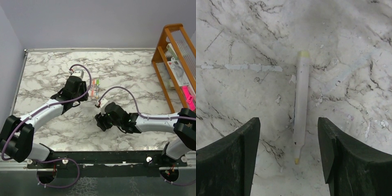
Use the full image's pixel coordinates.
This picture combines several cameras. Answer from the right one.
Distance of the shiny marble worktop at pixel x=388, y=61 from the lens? 6.7 inches
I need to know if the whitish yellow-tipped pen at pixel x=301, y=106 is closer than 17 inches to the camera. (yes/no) yes
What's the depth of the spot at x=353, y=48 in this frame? 6.9 inches
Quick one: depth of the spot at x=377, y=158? 2.5 inches
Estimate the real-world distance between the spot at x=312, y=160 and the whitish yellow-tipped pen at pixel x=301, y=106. 2.2 inches
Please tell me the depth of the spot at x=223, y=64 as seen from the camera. 7.5 inches
